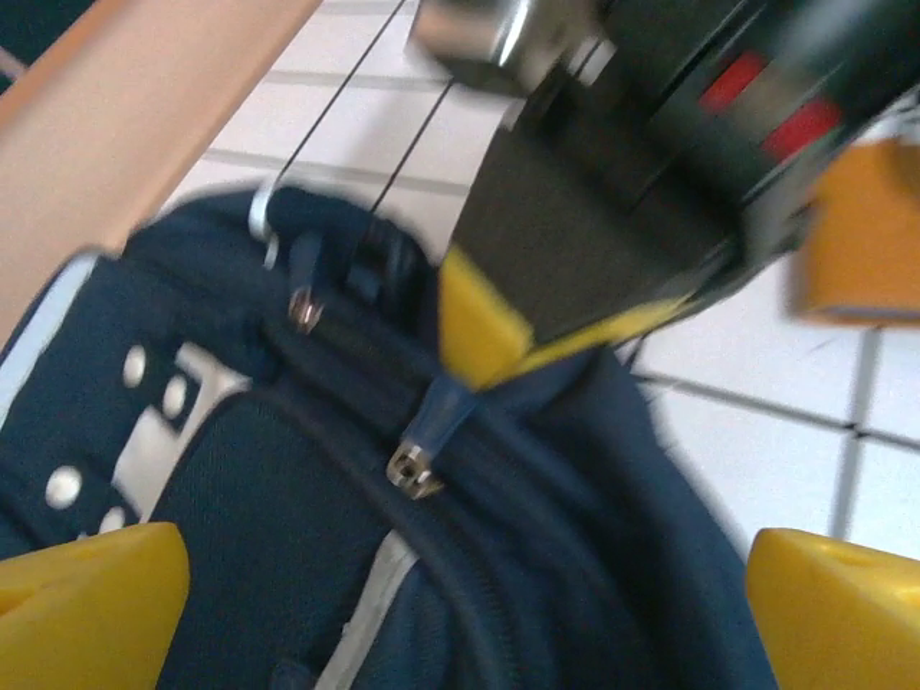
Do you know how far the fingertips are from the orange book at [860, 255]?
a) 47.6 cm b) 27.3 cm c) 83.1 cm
b
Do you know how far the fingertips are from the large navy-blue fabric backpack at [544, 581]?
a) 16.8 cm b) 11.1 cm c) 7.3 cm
b
